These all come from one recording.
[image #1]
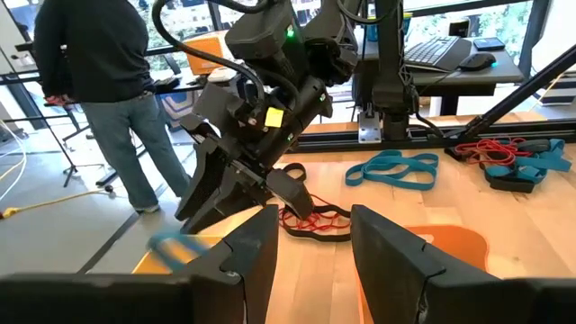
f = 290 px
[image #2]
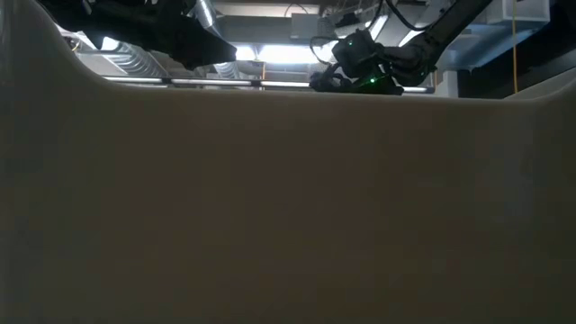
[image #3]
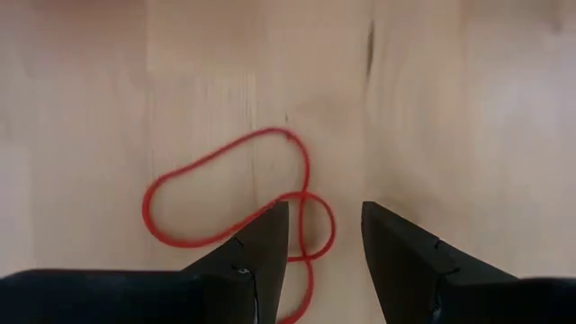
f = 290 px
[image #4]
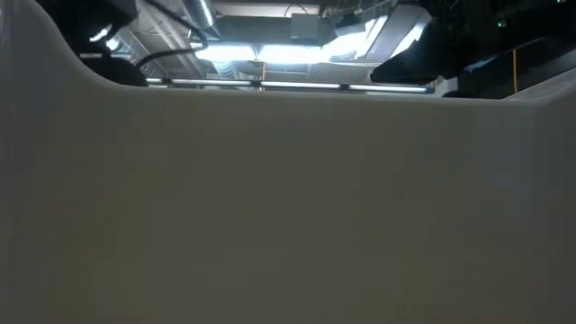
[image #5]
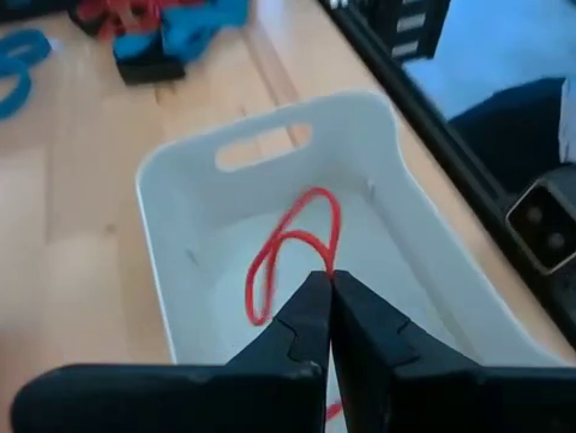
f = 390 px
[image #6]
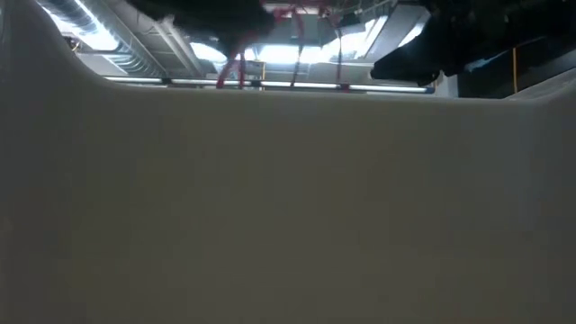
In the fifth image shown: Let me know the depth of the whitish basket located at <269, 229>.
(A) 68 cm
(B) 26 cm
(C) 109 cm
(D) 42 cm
B
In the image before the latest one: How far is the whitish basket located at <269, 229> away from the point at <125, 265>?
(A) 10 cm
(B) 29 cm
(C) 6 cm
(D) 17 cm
A
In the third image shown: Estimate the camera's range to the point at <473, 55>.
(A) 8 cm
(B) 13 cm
B
